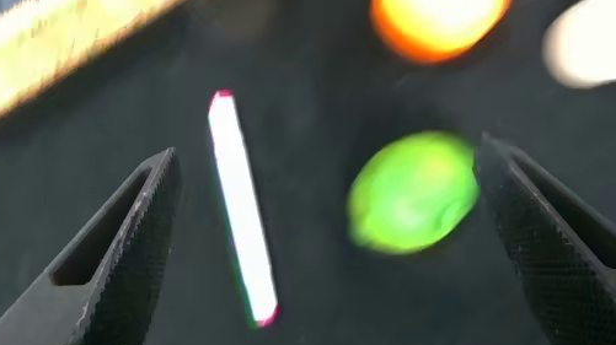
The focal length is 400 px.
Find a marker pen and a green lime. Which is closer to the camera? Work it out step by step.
Marker pen: at (242, 206), depth ≈ 26.9 cm
Green lime: at (414, 190), depth ≈ 21.6 cm
Comparison: 21.6 < 26.9
Closer to the camera: green lime
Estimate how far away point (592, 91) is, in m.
0.270
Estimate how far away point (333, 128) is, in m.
0.272
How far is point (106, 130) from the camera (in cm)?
27.5
